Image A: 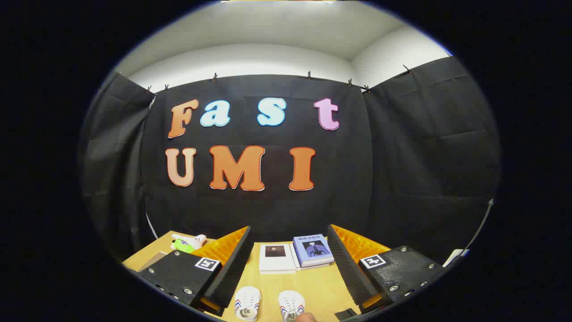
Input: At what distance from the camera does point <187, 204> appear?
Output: That's 794 millimetres.
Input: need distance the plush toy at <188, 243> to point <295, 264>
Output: ~532 millimetres
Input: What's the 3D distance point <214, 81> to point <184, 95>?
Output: Just about 285 millimetres.
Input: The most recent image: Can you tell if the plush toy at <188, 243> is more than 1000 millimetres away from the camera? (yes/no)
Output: no
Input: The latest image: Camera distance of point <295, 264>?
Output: About 503 millimetres from the camera.
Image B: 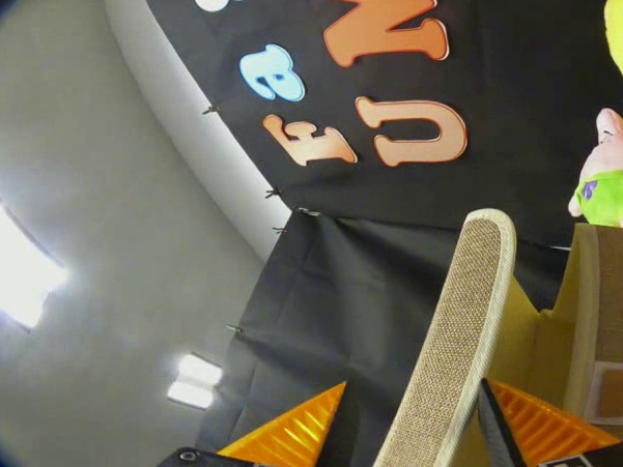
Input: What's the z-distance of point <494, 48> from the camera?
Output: That's 530 millimetres.
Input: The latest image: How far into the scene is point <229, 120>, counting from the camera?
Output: 1256 millimetres.
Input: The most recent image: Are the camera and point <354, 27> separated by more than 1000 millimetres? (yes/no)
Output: no
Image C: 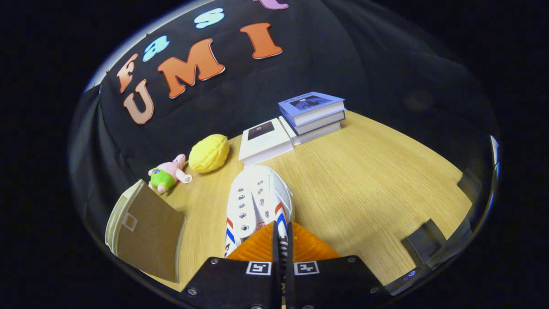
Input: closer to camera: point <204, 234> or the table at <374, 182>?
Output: The table at <374, 182> is nearer the lens.
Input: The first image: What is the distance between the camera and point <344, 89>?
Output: Maybe 1015 millimetres.
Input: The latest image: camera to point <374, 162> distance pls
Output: 255 millimetres, roughly.
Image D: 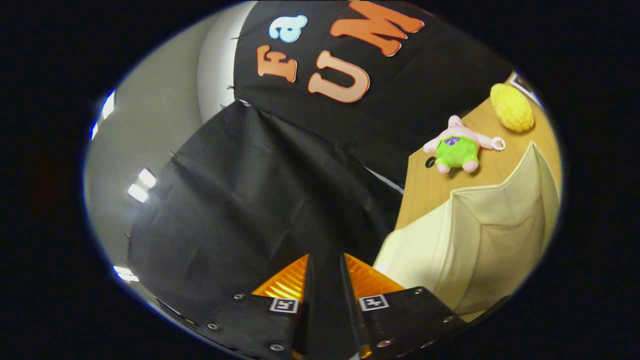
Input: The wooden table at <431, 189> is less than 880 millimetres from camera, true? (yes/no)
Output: yes
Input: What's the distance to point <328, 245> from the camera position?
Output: About 798 millimetres from the camera.
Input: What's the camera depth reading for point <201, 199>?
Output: It's about 697 millimetres away.
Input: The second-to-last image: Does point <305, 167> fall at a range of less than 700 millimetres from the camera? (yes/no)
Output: yes
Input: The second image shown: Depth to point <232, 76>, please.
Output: About 1013 millimetres from the camera.
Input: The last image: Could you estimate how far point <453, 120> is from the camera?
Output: About 403 millimetres.
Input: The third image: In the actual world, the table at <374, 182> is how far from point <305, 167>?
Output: About 159 millimetres.
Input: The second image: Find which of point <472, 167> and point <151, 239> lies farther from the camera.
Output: Point <151, 239> sits farther back.
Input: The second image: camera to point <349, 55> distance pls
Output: Estimated at 736 millimetres.
